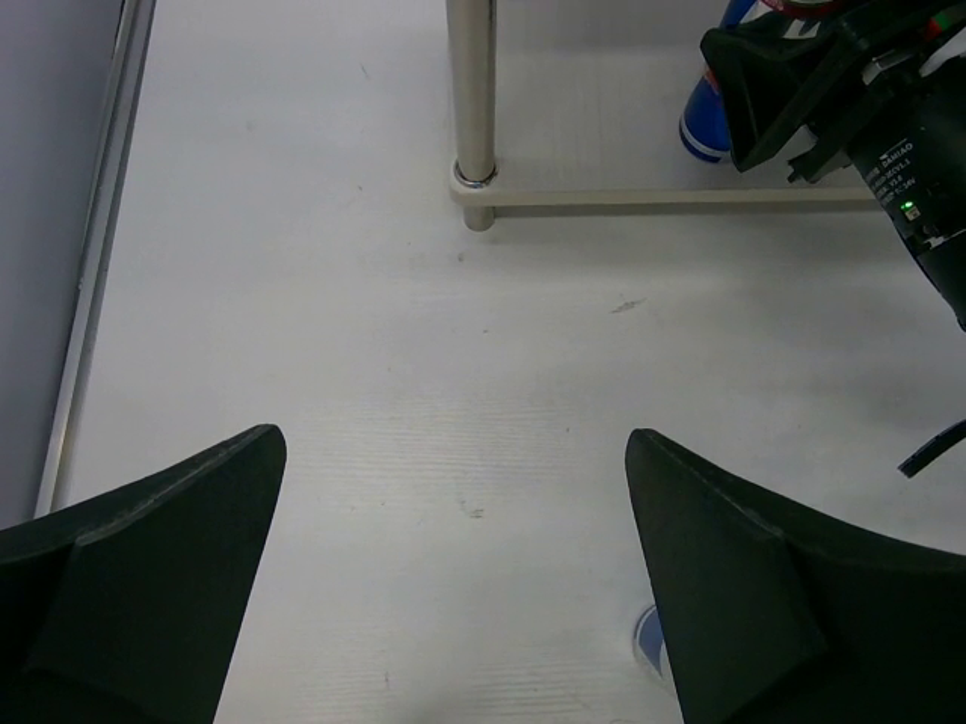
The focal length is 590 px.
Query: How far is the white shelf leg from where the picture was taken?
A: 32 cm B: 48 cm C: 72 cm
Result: A: 32 cm
